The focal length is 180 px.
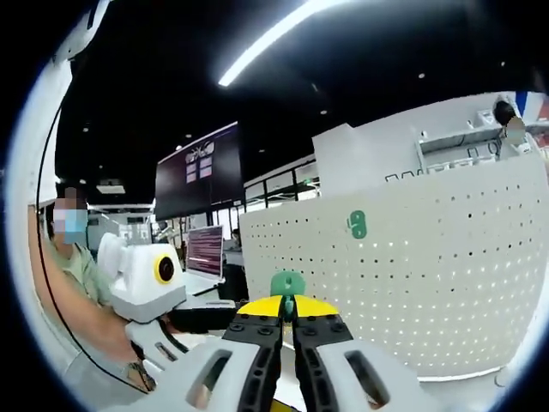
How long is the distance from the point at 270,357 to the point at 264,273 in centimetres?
40.5

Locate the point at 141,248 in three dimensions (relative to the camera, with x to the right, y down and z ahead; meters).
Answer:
(-0.117, 0.030, 0.112)

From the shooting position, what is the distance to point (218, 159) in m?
0.684

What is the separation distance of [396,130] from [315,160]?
1871mm

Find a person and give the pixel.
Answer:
(81,257)

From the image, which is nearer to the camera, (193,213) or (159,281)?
(159,281)

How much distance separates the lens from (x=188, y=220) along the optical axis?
3825 millimetres

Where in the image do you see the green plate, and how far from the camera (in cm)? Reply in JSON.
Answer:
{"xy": [357, 225], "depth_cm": 27.4}

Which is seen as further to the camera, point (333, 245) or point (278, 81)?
point (278, 81)

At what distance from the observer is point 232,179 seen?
2.149 feet

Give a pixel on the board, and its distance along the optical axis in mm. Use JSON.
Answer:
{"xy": [429, 275], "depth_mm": 188}

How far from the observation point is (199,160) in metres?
0.721

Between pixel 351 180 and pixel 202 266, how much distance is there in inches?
97.21

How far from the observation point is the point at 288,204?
376mm

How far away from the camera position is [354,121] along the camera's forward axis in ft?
8.756

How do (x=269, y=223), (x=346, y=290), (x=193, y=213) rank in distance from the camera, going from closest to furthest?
(x=346, y=290) < (x=269, y=223) < (x=193, y=213)

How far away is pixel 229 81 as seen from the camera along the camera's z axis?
1.415 m

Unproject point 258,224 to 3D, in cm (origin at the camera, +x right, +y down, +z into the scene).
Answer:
(-6.6, 3.3, 45.0)

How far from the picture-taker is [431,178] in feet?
0.616

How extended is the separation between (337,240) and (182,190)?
2.430 ft
